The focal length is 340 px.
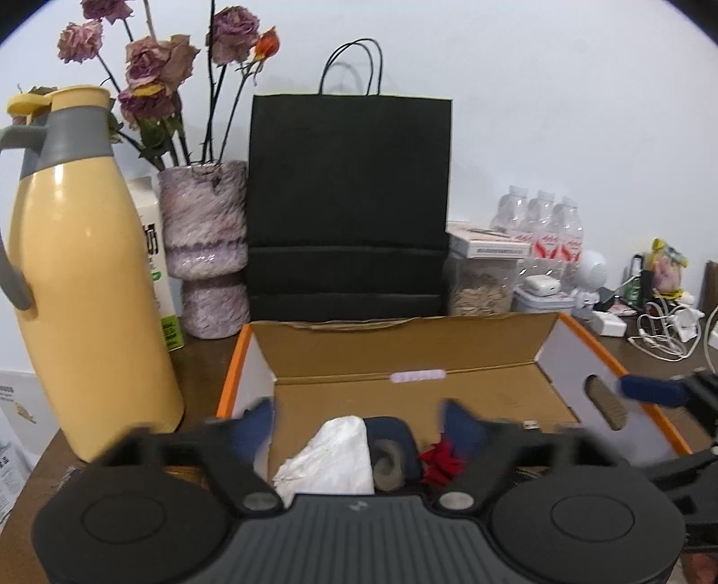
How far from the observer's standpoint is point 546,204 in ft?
1.604

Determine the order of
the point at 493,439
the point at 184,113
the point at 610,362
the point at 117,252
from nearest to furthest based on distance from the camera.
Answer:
the point at 493,439, the point at 117,252, the point at 610,362, the point at 184,113

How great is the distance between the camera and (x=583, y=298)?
21.77 inches

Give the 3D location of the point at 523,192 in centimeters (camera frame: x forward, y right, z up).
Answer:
(47.3, 27.1, 21.9)

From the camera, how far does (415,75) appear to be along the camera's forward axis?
407 millimetres

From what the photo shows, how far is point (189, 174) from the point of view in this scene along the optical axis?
0.327m

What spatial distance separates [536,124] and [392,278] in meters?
0.401

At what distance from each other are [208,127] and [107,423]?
1.066ft

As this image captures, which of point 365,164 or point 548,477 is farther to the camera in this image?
point 365,164

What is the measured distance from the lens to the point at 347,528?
53 millimetres

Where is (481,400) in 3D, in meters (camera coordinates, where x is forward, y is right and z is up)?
(0.303, 0.119, -0.073)

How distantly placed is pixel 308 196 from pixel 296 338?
18.7cm

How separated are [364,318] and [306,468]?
10.50 inches

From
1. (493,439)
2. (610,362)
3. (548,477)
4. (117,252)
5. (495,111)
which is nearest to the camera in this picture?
(548,477)

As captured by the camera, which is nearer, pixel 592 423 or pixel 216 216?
pixel 592 423

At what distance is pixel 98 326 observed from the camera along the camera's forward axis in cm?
18.6

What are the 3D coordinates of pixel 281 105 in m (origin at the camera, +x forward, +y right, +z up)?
(0.331, -0.094, 0.264)

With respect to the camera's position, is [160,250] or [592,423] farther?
[160,250]

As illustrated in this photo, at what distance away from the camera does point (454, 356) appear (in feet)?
1.077

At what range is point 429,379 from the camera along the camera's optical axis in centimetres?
32.8

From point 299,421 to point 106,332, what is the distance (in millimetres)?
175

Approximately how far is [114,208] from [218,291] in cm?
23.2

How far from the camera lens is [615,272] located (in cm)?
60.0
